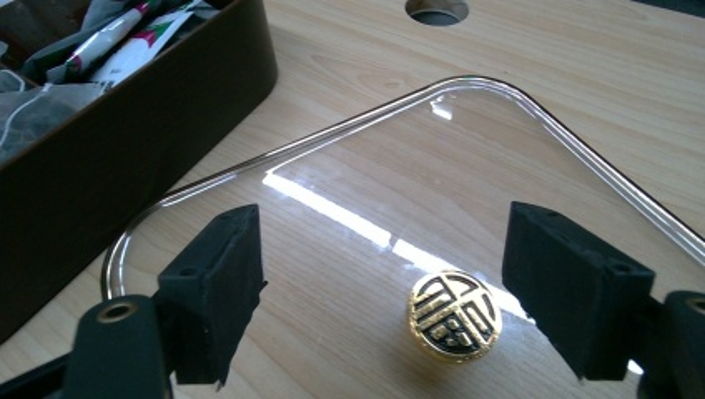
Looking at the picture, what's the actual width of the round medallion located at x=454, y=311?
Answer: Maybe 3.7 cm.
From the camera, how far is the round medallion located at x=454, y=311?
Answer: Around 15.2 cm.
